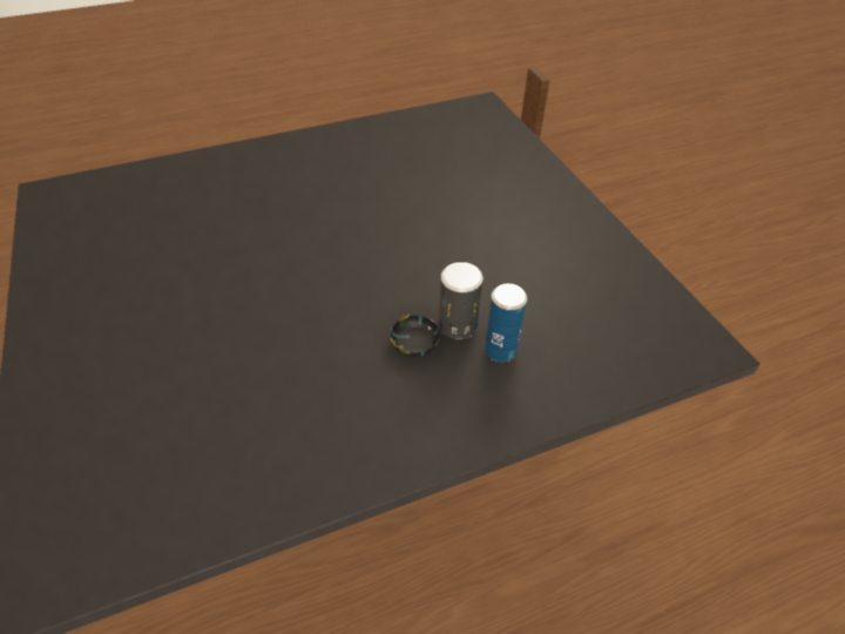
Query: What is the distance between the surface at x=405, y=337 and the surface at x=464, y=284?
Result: 15.0 cm
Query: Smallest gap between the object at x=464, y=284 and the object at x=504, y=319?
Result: 2.8 cm
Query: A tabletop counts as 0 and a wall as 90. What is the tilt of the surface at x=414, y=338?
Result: 0 deg
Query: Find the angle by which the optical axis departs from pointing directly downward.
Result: 42 deg
